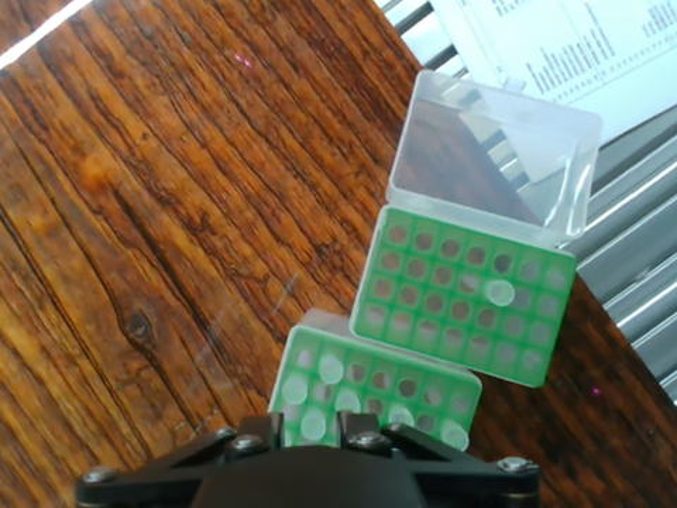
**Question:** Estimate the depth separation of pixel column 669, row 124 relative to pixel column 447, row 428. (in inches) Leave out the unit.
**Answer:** 5

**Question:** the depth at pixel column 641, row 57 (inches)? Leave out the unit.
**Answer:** 21

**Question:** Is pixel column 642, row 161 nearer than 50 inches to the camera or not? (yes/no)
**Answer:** Yes.

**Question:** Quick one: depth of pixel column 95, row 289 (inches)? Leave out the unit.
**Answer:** 21

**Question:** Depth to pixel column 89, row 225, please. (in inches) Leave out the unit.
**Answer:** 21

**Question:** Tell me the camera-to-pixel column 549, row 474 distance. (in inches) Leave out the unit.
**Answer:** 21

